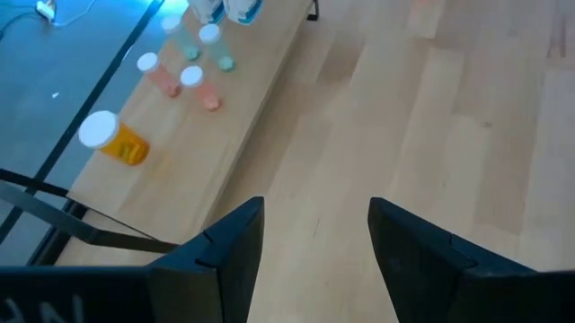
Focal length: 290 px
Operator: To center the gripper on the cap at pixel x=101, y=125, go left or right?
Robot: left
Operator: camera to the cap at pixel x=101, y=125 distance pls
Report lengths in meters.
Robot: 0.322
